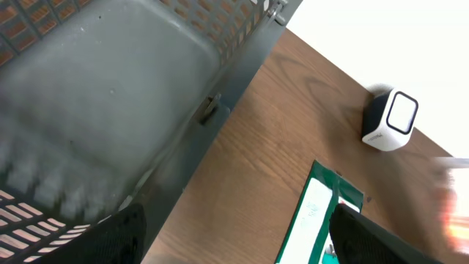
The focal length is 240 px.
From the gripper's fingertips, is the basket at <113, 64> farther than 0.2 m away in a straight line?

yes

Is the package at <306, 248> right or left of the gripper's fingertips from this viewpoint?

right

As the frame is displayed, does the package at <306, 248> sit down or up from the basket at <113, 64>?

down

